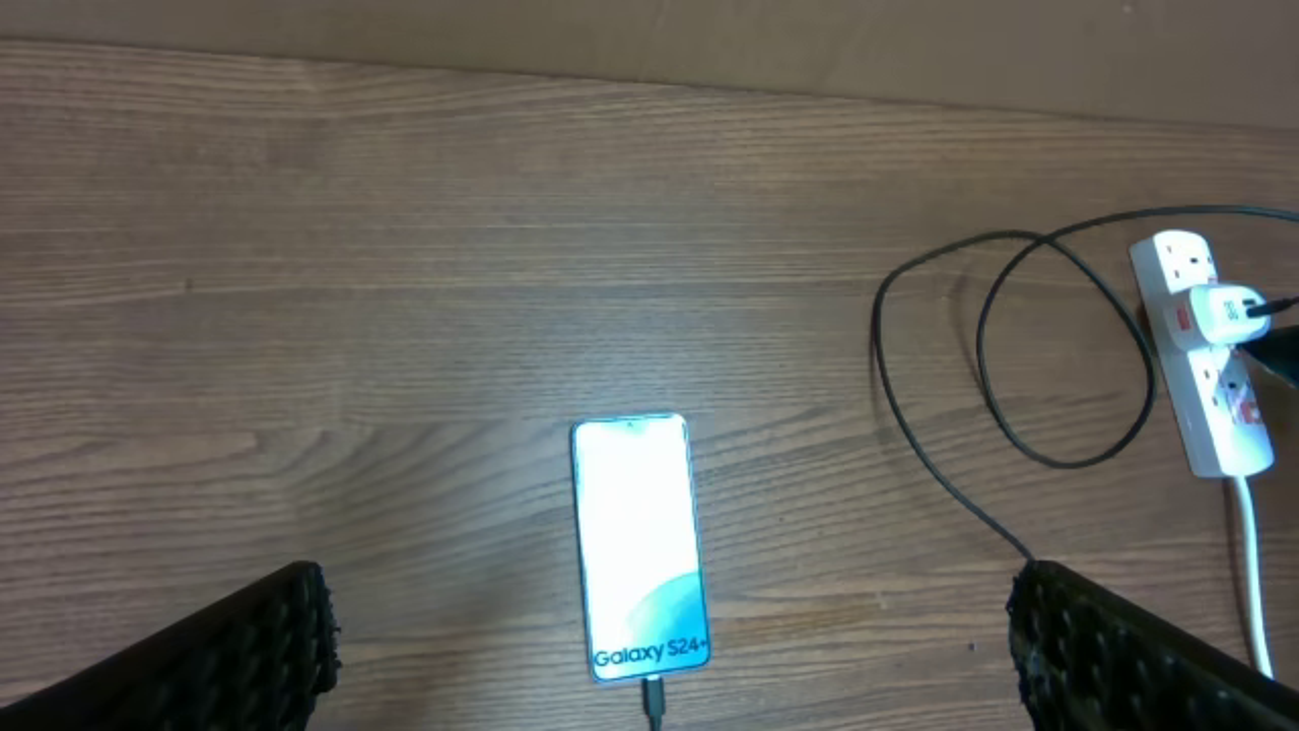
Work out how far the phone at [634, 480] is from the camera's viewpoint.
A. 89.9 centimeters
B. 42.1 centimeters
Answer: B. 42.1 centimeters
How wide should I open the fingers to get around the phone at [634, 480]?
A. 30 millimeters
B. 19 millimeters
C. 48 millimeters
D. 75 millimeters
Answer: D. 75 millimeters
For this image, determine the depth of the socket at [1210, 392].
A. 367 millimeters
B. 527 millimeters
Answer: B. 527 millimeters
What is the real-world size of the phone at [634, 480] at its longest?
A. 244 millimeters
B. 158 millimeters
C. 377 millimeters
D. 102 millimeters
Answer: B. 158 millimeters
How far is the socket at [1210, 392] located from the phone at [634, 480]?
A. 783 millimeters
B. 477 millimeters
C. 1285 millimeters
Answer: B. 477 millimeters
